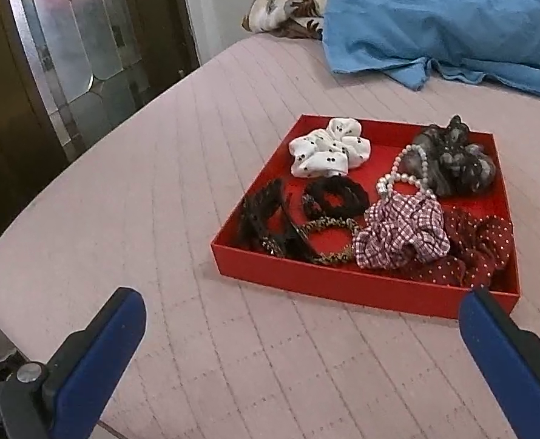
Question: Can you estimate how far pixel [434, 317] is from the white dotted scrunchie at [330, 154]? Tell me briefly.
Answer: It comes to 19.6 centimeters.

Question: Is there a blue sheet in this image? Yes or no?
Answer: Yes

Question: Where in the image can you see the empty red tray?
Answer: I can't find the empty red tray in this picture.

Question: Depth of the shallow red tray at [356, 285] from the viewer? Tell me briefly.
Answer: 26.0 centimeters or so.

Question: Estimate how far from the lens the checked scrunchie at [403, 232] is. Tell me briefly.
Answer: Its depth is about 24.5 centimeters.

